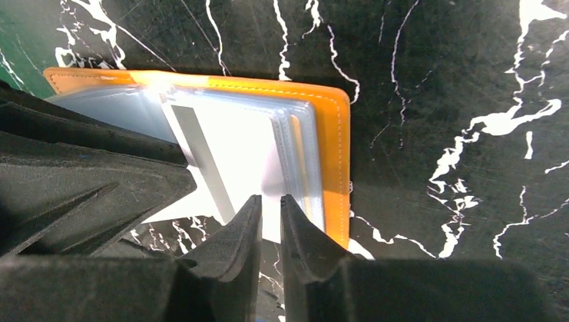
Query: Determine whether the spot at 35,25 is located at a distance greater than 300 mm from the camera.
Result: No
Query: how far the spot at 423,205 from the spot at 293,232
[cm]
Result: It's about 7.3 cm.
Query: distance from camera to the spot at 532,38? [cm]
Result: That's 8.7 cm.
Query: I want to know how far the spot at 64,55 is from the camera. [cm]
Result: 16.7 cm from the camera.
